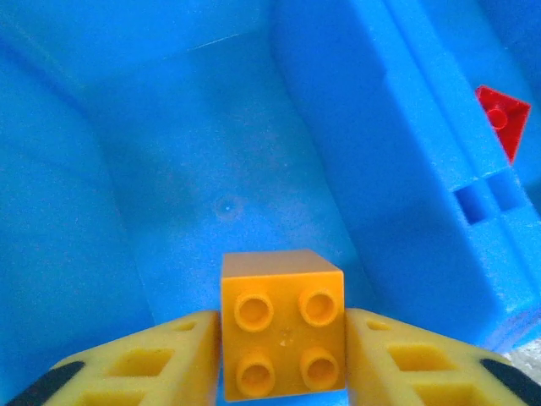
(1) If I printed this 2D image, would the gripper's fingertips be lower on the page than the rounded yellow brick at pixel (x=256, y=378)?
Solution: no
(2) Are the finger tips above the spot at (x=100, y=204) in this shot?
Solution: no
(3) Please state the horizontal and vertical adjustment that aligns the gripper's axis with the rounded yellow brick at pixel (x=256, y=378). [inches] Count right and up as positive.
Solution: (-0.2, -0.2)
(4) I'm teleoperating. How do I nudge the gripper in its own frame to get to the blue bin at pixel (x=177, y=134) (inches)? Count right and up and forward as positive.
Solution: (-2.5, +0.8, +5.5)
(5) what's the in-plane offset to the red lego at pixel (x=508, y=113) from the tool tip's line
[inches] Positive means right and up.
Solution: (+5.4, +1.4)
